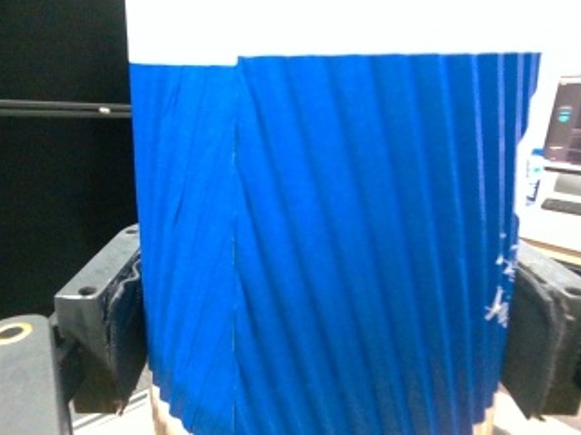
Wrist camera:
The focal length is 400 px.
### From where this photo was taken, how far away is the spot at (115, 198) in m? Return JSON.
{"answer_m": 1.26}

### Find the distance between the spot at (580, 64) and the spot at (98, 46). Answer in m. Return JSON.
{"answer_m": 1.88}

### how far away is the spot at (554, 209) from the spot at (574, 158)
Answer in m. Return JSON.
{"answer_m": 0.29}

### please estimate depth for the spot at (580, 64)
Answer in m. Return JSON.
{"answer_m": 1.71}

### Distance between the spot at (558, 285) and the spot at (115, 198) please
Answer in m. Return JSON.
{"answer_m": 1.34}

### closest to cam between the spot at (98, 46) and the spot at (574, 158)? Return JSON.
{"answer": "spot at (98, 46)"}

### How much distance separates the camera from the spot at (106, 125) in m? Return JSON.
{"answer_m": 1.17}

